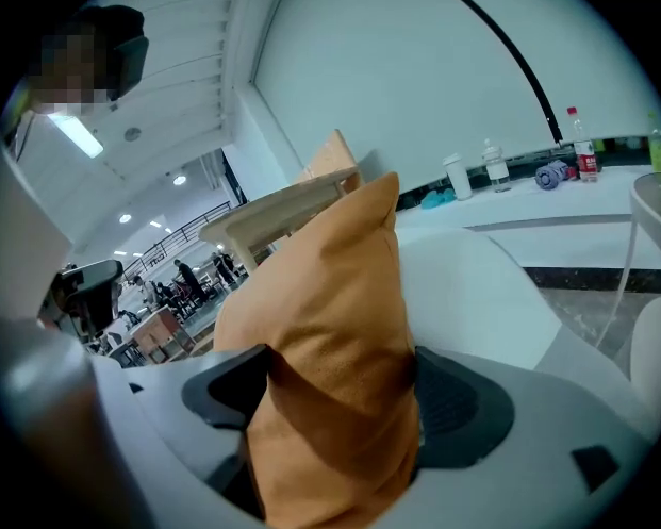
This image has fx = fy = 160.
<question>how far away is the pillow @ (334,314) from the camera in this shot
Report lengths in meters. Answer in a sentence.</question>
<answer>Looking through the camera, the pillow @ (334,314) is about 0.073 meters away.</answer>
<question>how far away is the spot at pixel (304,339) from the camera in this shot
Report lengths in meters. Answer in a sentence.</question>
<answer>Looking through the camera, the spot at pixel (304,339) is about 0.073 meters away.</answer>
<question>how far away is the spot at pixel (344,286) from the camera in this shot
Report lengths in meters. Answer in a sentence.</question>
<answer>Looking through the camera, the spot at pixel (344,286) is about 0.078 meters away.</answer>
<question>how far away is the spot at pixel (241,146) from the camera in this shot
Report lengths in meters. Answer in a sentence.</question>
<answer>Looking through the camera, the spot at pixel (241,146) is about 1.988 meters away.</answer>
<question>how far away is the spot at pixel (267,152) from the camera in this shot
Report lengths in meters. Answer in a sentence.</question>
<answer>Looking through the camera, the spot at pixel (267,152) is about 1.469 meters away.</answer>
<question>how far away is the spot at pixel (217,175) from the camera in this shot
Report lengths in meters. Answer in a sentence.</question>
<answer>Looking through the camera, the spot at pixel (217,175) is about 5.755 meters away.</answer>
